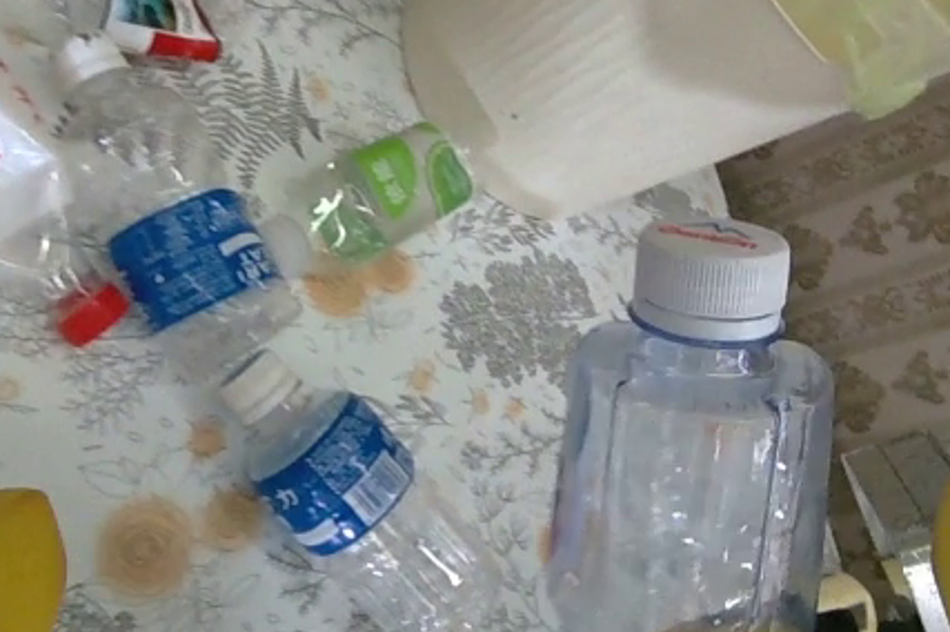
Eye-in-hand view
Of the blue label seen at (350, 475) and the Pocari Sweat bottle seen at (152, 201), the smaller one in real life is the blue label.
If the robot picked up the blue label, it would carry it to the Pocari Sweat bottle by moving it to the left in the frame.
Sliding the blue label over to the Pocari Sweat bottle would move it in the image in this vertical direction: up.
